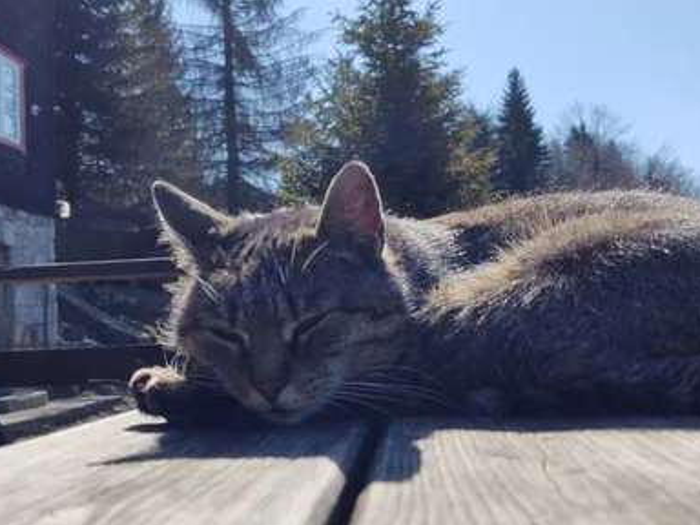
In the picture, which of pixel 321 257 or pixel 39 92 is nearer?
pixel 321 257

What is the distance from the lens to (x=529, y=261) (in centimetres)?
314

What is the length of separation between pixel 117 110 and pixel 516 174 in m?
19.7

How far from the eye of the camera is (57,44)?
2638 centimetres

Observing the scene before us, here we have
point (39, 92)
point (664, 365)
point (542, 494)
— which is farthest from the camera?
point (39, 92)

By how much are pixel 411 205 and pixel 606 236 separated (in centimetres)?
1230

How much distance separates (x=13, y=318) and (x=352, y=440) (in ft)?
46.6

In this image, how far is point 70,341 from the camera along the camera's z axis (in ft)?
60.8

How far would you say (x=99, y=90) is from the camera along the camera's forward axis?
26451mm

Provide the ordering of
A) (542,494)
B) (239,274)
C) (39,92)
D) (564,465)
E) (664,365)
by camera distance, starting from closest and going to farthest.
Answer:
(542,494) < (564,465) < (664,365) < (239,274) < (39,92)

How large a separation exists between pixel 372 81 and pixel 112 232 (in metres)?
12.2

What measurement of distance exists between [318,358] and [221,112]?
84.8 feet

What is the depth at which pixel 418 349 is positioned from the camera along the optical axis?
3163 millimetres

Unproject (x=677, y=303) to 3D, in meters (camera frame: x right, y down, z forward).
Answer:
(1.08, 0.14, 2.84)

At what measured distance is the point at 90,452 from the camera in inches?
84.1

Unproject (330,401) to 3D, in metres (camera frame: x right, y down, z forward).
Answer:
(-0.06, 0.47, 2.93)

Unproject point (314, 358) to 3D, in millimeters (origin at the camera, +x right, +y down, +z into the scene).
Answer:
(-121, 329, 2985)

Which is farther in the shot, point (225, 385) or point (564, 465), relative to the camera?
point (225, 385)

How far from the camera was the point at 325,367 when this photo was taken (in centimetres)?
297

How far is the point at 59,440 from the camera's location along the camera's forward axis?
2497mm

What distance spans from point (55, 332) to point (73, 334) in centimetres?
288

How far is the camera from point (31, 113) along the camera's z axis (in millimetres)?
16291

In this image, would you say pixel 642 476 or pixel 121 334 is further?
pixel 121 334
